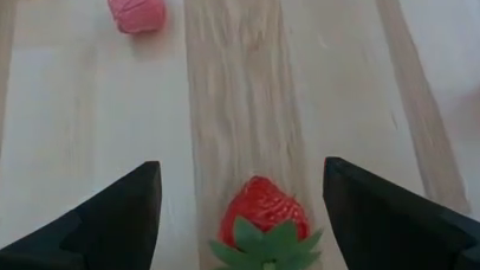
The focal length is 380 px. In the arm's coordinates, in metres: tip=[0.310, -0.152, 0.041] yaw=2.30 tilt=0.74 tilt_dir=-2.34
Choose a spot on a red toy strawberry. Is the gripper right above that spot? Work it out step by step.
Red toy strawberry: pixel (265, 254)
Spot straight below the gripper: (238, 195)
Offset right in the image ≈ 0.008 m
Offset up in the image ≈ -0.019 m
Image right, in the arm's axes = (cos(yaw), sin(yaw)) = (cos(2.30), sin(2.30)) = (-0.666, 0.746)
Image up, in the arm's axes = (-sin(yaw), cos(yaw)) = (-0.746, -0.666)
Move = offset right × image right + offset up × image up = 0.008 × (-0.666, 0.746) + (-0.019) × (-0.746, -0.666) = (0.009, 0.019) m
New position = tip + move = (0.310, -0.152) + (0.009, 0.019) = (0.319, -0.133) m
Length of the move = √(0.009² + 0.019²) = 0.021 m
Lined up (within 0.02 m)? 0.021 ≥ 0.02, so no
